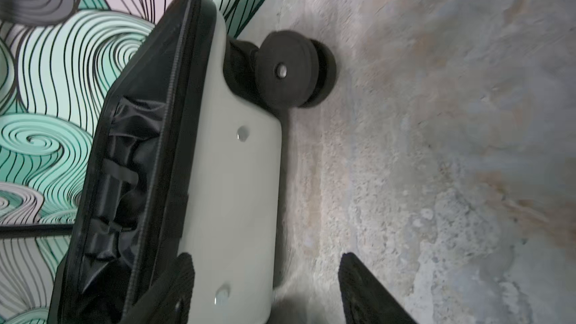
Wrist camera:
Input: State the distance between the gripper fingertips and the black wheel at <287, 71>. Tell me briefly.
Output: About 13.8 cm straight-line.
